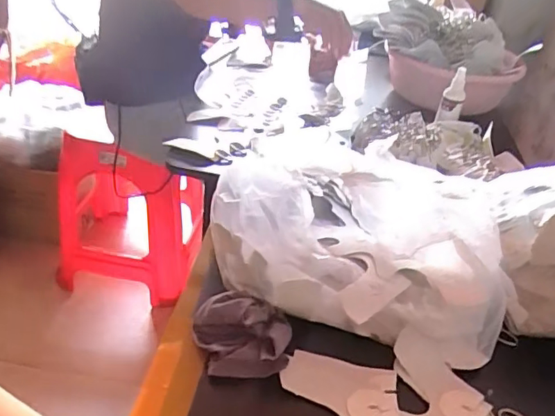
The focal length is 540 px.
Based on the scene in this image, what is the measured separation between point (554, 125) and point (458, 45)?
282 mm

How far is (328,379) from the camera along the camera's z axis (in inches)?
19.45

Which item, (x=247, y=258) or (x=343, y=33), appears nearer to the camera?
(x=247, y=258)

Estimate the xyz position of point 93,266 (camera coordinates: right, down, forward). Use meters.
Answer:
(-0.492, 0.157, 1.434)

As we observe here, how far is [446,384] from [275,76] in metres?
0.799

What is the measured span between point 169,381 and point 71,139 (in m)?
1.045

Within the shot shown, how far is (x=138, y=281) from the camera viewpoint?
1506 millimetres

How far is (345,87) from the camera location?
122.9cm

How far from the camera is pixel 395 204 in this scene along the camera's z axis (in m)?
0.595

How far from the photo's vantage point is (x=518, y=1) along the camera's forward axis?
4.317ft

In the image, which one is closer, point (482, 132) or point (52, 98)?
point (482, 132)

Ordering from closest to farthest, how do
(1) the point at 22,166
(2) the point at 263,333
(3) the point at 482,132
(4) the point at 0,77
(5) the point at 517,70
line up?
(2) the point at 263,333
(3) the point at 482,132
(5) the point at 517,70
(1) the point at 22,166
(4) the point at 0,77

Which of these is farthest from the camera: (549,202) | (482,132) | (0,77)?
(0,77)

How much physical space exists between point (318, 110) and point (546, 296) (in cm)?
60.7

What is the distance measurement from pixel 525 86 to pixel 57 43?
1728 millimetres

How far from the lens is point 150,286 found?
59.19 inches

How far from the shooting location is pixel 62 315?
159.8 centimetres

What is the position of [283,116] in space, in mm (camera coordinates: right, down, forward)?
(11, -171, 1005)

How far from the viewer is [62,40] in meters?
2.120

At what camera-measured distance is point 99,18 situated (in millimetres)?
1172

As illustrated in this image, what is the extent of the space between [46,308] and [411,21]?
4.219 ft

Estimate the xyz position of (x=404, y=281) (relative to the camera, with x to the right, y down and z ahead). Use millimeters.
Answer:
(132, 77, 559)

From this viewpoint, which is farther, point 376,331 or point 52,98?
point 52,98
